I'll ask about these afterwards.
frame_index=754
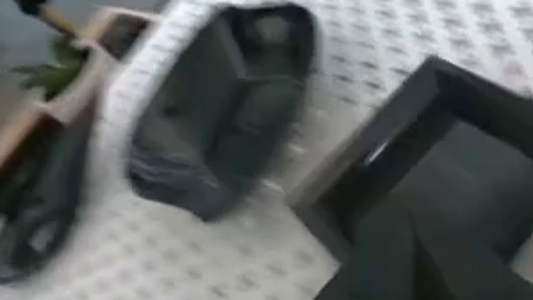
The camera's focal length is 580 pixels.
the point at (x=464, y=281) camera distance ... 7 cm
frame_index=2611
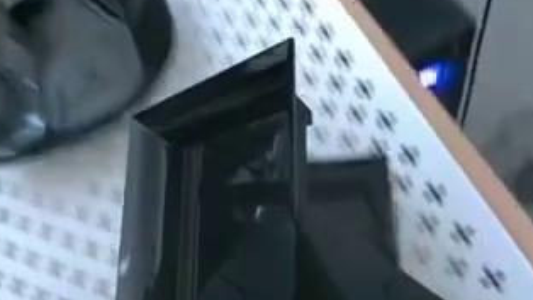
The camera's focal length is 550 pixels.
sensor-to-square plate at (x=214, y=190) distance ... 14 cm
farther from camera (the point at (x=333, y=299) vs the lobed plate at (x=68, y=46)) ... the lobed plate at (x=68, y=46)
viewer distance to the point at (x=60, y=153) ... 23 cm
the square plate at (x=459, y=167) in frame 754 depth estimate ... 15 cm
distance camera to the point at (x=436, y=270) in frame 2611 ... 18 cm
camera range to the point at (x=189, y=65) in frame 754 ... 23 cm
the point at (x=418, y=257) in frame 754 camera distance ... 8 cm
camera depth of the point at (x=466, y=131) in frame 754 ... 16 cm
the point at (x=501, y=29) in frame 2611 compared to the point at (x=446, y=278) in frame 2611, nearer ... the point at (x=446, y=278) in frame 2611
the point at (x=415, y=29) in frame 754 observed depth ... 21 cm
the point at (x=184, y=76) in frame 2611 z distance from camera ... 23 cm
